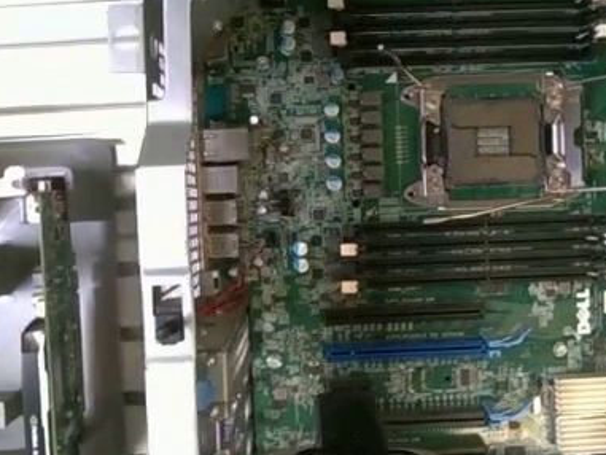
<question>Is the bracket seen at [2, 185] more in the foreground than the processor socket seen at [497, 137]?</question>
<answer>yes</answer>
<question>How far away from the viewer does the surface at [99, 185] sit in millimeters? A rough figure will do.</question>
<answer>375</answer>
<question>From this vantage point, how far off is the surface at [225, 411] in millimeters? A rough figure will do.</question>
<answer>252</answer>
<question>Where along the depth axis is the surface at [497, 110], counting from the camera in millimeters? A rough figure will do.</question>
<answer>354</answer>
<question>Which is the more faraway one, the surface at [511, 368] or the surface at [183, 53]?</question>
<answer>surface at [511, 368]</answer>
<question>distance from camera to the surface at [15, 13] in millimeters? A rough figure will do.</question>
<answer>373</answer>
